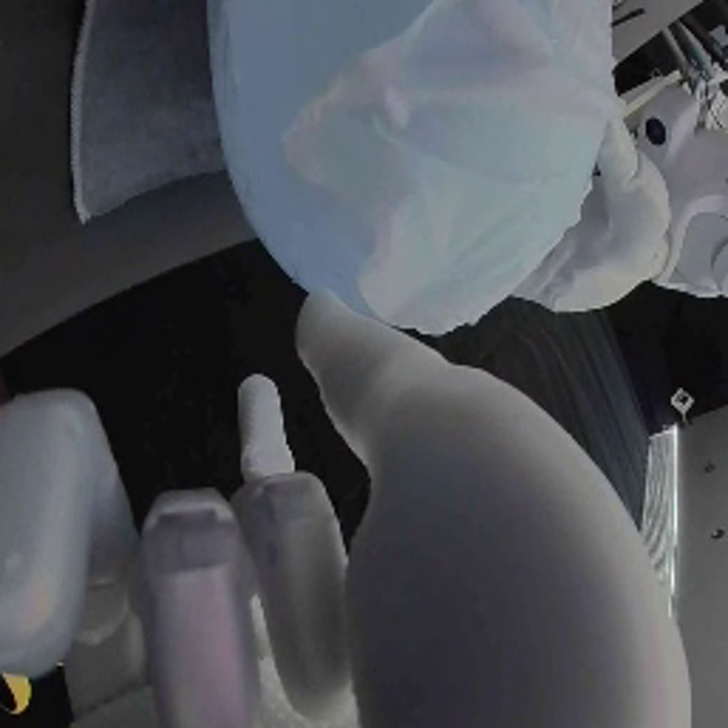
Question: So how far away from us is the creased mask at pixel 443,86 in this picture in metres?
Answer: roughly 0.096 meters

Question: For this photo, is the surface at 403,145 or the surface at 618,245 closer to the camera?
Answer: the surface at 403,145

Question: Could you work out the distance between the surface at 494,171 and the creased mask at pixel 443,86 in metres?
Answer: roughly 0.029 meters

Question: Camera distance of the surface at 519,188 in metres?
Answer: roughly 0.120 meters

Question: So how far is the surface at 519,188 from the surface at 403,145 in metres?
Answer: roughly 0.042 meters

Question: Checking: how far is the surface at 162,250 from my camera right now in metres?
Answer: roughly 0.295 meters

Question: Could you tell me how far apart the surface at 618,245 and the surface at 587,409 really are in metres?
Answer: roughly 1.678 meters

